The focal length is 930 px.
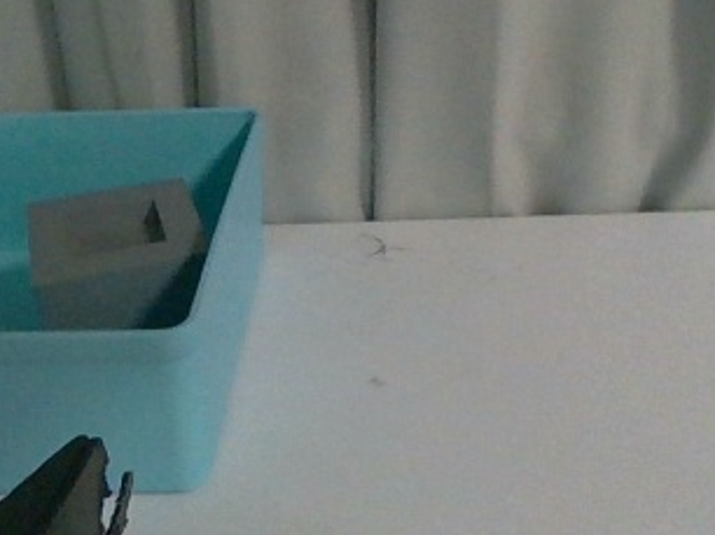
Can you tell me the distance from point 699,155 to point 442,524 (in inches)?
13.49

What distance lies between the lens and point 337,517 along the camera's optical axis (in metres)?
0.44

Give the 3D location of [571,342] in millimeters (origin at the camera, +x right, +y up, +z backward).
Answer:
(125, -43, -543)

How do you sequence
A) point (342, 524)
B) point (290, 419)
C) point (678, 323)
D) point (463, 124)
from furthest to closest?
point (463, 124) > point (678, 323) > point (290, 419) > point (342, 524)

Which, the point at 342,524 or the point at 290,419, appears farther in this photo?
the point at 290,419

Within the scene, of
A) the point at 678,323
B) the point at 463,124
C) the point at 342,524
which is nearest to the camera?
the point at 342,524

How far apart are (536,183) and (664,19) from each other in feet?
0.46

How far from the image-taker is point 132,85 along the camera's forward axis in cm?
59.2

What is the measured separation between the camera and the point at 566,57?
600 millimetres

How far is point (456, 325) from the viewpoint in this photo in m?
0.56

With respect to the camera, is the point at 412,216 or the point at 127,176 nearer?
the point at 127,176

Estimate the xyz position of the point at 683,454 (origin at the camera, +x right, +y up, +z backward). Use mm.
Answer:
(163, -93, -465)

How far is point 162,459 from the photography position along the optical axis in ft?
1.43

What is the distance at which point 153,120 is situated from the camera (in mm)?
582

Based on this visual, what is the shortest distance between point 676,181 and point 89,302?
410mm

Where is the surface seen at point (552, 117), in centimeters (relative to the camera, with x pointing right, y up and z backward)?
(13.3, 10.2, -62.9)

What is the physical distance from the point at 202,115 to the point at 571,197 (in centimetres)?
26.5

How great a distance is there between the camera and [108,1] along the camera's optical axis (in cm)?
55.8

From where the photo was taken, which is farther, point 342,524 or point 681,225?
point 681,225

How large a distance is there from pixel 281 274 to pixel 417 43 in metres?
0.17

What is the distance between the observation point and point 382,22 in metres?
0.58

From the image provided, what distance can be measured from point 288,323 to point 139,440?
0.506ft

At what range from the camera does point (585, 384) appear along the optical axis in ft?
1.68
